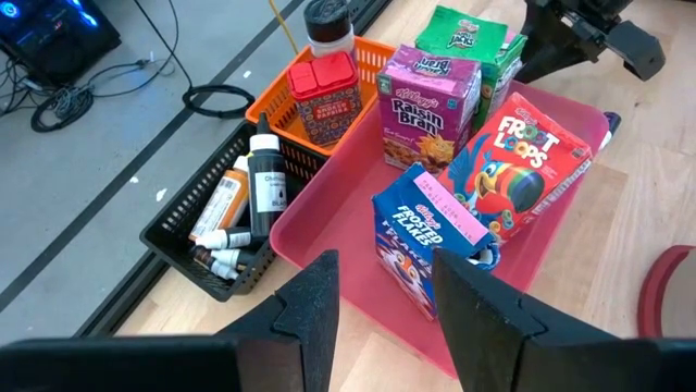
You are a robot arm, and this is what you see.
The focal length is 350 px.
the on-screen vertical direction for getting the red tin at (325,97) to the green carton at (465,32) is up
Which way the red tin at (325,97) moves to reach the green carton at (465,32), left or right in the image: right.
